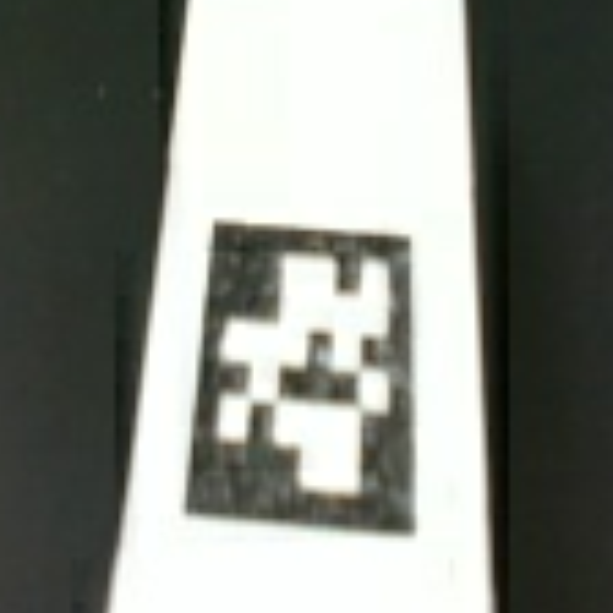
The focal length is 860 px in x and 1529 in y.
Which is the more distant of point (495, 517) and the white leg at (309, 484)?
point (495, 517)
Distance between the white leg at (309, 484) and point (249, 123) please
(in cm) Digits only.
2.7
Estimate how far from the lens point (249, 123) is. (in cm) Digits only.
9.3
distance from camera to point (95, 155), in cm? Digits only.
13.4
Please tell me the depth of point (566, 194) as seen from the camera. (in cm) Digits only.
13.1
